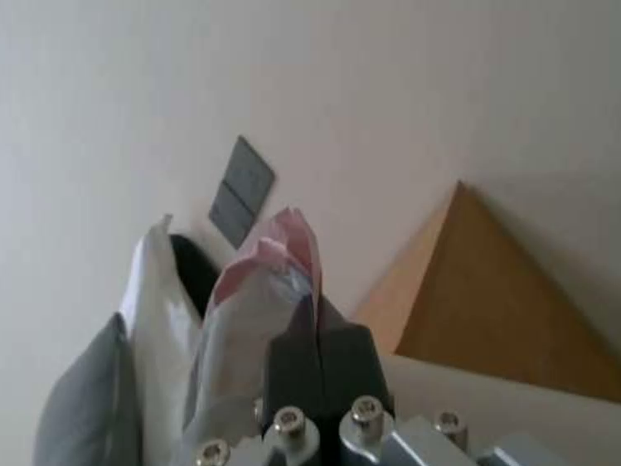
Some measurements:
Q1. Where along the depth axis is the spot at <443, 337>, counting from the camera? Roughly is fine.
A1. Depth: 0.38 meters.

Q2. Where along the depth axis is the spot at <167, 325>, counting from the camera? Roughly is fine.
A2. Depth: 0.82 meters.

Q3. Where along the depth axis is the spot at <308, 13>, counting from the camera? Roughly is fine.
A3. Depth: 0.62 meters.

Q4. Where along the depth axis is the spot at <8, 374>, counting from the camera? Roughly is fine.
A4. Depth: 1.51 meters.

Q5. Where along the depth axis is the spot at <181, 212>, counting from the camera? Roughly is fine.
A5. Depth: 0.91 meters.

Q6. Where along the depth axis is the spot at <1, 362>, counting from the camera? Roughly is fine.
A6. Depth: 1.52 meters.

